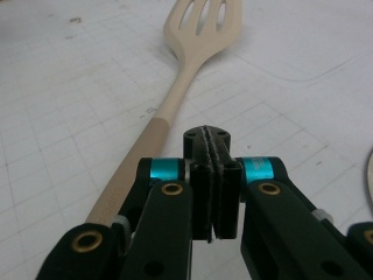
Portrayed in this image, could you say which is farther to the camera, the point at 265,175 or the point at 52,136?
the point at 52,136

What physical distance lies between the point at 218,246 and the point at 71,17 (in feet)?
1.209

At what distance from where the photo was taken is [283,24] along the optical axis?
0.989 ft

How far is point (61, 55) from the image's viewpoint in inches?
11.09

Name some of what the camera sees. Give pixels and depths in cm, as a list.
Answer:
- handle (164,117): 19.5 cm

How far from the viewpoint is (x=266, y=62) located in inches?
9.78

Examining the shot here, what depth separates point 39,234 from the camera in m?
0.140

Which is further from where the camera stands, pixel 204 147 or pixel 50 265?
pixel 204 147

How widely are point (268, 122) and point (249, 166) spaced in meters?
0.126

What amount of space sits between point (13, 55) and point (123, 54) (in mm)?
134

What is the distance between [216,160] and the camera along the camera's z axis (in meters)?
0.075

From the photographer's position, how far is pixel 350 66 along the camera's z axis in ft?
0.776

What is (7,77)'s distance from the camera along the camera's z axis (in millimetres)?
256

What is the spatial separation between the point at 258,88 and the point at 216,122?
0.186 feet

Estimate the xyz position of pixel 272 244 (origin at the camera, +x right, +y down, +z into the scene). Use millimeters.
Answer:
(18, 22, 54)

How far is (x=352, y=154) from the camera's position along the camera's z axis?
0.167 metres

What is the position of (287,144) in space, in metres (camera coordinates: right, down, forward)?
(0.069, 0.003, 0.176)

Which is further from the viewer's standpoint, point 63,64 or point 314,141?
point 63,64
